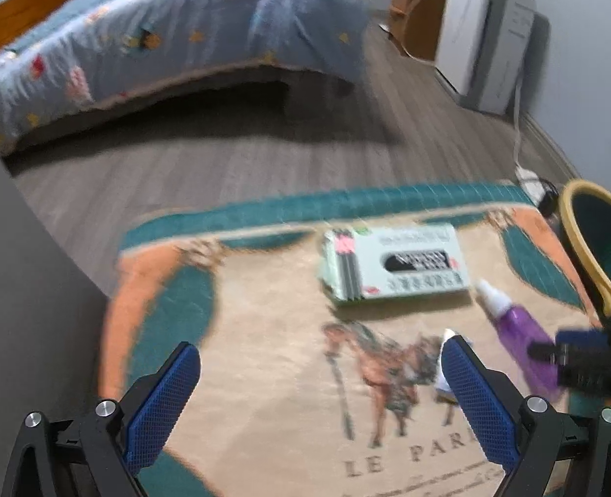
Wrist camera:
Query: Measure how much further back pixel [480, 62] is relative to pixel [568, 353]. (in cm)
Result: 70.4
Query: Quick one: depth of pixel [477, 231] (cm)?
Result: 29.1
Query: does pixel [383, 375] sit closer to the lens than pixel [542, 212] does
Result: yes
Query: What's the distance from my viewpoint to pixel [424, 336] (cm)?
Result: 23.5
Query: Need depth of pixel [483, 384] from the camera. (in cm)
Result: 7.2
